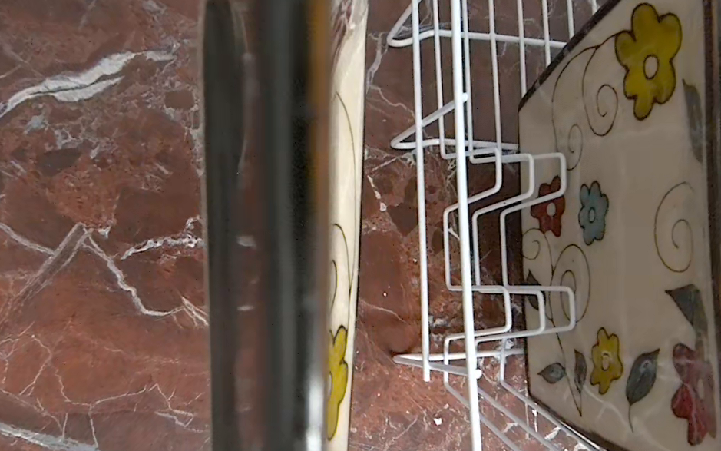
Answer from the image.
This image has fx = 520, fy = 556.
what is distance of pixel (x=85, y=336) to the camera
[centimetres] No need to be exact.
Pixel (x=85, y=336) sits about 30 cm away.
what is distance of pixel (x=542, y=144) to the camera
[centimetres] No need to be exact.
Pixel (x=542, y=144) sits about 40 cm away.
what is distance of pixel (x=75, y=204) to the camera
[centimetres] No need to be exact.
Pixel (x=75, y=204) sits about 30 cm away.
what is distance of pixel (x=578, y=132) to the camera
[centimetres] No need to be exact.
Pixel (x=578, y=132) sits about 36 cm away.
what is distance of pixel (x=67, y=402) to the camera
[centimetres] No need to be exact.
Pixel (x=67, y=402) sits about 29 cm away.
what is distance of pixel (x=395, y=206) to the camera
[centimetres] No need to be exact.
Pixel (x=395, y=206) sits about 41 cm away.
